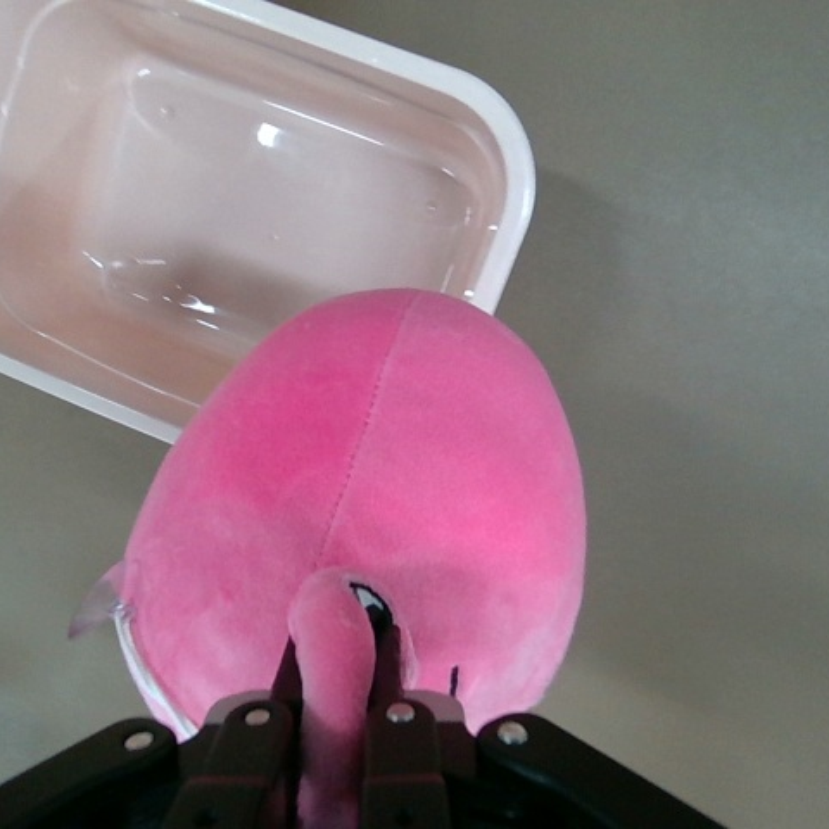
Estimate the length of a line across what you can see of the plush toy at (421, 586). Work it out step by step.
Physical span ≈ 13.6 cm
Edges: (192, 422), (550, 679)
Span in pixels = √((550 - 192)² + (679 - 422)²) = 441 px
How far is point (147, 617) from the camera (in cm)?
17.9
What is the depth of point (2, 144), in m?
0.40
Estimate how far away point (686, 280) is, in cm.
45.6
